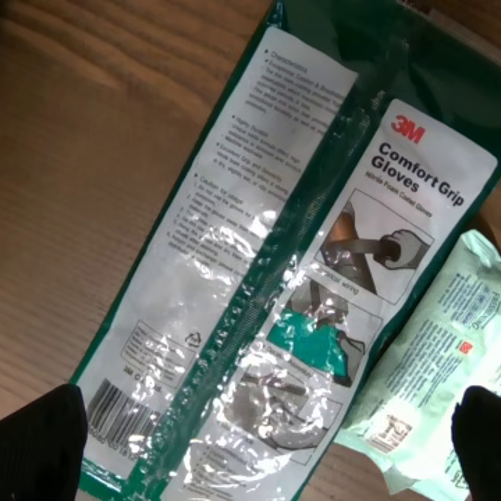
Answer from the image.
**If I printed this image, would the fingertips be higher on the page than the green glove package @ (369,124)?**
No.

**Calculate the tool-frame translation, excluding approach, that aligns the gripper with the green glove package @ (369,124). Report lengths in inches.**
Right by 1.9 inches, up by 1.3 inches.

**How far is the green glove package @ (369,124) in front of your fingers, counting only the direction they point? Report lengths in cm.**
14.5 centimetres.

